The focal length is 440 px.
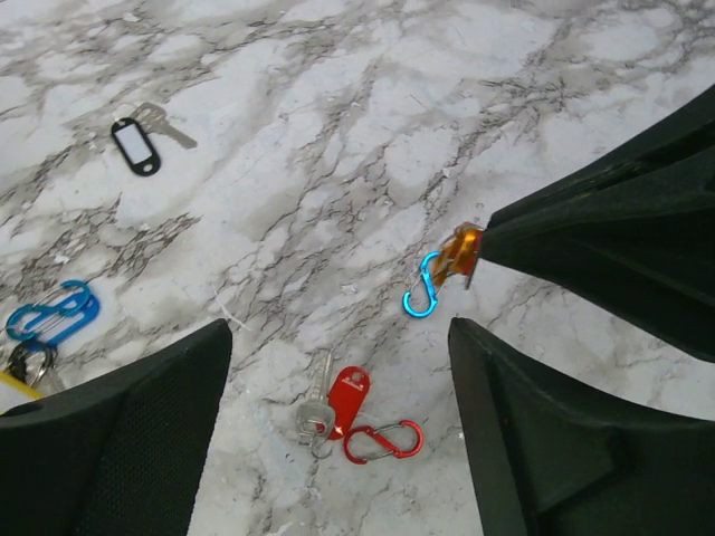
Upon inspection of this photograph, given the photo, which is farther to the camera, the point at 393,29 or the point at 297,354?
the point at 393,29

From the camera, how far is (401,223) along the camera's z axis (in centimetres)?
32.4

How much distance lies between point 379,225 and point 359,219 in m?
0.015

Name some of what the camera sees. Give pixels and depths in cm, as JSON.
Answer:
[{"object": "black tag", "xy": [136, 145], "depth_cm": 31.3}, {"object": "red tag", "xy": [349, 393], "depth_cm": 28.2}, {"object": "red clip", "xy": [383, 441], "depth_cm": 27.5}, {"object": "orange tag", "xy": [460, 251], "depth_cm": 17.2}, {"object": "marble counter", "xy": [369, 101], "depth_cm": 35.1}, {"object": "light-blue clip", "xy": [421, 285], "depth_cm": 31.3}]

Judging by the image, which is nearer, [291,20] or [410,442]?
[410,442]

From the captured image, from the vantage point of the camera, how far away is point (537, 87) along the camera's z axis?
1.235 feet

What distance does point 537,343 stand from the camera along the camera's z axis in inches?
12.23

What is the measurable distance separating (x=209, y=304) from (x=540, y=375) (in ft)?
0.795

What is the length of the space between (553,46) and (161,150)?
0.348 m

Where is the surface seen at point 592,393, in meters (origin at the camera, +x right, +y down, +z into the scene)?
(0.044, 0.023, 0.083)

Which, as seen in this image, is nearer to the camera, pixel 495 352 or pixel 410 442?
pixel 495 352

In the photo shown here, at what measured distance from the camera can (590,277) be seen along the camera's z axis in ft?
0.466

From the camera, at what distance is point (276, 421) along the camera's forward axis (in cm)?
27.5

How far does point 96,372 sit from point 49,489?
0.245m

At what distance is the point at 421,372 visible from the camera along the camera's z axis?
29.5 centimetres

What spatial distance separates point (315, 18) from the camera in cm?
36.9

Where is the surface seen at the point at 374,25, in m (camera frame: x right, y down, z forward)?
(0.011, -0.215, 0.375)

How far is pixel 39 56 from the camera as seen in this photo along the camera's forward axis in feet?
1.076
